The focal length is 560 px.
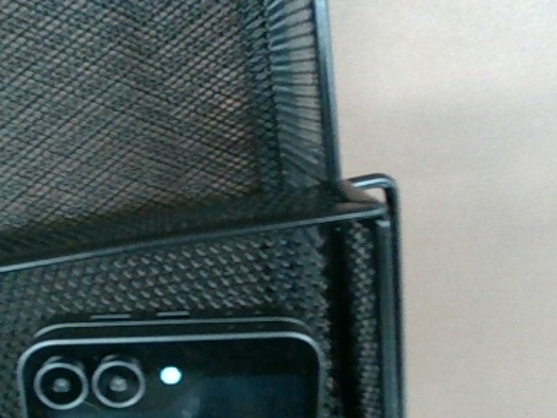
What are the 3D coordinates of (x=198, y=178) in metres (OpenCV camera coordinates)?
(-0.037, -0.014, 0.259)

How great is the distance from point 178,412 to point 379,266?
57mm

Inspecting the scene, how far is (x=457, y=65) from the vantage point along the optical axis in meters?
0.273

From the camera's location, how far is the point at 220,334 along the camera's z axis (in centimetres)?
12.5

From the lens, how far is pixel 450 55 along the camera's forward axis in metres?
0.272

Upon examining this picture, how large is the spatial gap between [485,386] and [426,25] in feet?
0.639

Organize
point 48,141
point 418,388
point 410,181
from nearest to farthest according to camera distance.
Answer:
point 48,141, point 410,181, point 418,388

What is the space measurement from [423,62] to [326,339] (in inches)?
6.71

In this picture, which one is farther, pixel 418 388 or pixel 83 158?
pixel 418 388

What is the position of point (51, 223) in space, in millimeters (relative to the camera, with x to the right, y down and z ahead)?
(-105, 7, 250)

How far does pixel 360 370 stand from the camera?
0.141 m

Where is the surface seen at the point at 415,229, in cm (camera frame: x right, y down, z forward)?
(6.8, 1.1, 28.8)

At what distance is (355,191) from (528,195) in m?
0.196

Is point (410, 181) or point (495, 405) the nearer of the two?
point (410, 181)

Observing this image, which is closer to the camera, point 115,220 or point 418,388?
point 115,220

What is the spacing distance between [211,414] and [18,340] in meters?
0.051

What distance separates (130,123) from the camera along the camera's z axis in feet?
0.813

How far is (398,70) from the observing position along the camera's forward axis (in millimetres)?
268

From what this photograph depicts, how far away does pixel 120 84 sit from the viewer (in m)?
0.243

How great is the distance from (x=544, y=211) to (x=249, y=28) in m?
0.175

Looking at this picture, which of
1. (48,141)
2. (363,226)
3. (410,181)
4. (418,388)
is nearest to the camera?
(363,226)

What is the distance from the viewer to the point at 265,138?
0.856 feet

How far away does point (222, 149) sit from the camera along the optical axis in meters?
0.259
